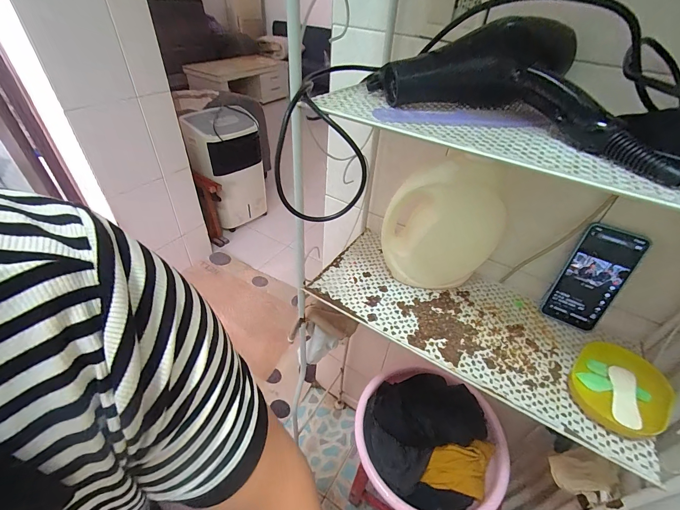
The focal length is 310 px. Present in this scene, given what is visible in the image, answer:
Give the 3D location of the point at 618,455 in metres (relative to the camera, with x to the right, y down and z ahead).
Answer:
(0.346, 0.249, 0.389)

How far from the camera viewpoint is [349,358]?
1.214 m

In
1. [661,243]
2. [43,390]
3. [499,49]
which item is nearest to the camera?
[43,390]

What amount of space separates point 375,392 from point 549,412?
44.6 centimetres

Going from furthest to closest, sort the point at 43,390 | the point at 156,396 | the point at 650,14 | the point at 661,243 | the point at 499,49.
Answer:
the point at 661,243 → the point at 650,14 → the point at 499,49 → the point at 156,396 → the point at 43,390

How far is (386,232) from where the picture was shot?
55.2 cm

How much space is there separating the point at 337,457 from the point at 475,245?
1049mm

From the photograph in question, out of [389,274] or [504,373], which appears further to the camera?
[389,274]

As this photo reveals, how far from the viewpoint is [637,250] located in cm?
48.5

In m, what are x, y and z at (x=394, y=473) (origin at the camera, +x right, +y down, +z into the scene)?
(0.114, 0.457, 0.655)

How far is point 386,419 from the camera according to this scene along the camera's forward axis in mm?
718

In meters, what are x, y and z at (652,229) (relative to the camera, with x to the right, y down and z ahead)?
(0.482, -0.040, 0.483)

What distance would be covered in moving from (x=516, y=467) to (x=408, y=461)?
406mm

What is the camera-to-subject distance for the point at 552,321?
1.804 feet

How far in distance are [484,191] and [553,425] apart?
330 millimetres

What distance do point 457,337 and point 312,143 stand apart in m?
0.447

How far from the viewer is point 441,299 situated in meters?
0.567

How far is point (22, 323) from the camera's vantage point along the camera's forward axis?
0.371ft

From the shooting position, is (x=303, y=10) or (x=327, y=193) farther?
(x=327, y=193)

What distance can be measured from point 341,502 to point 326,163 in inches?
43.87

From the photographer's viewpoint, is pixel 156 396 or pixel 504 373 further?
pixel 504 373

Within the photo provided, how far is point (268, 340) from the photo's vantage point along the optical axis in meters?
1.545

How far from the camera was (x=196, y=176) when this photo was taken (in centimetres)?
230.6
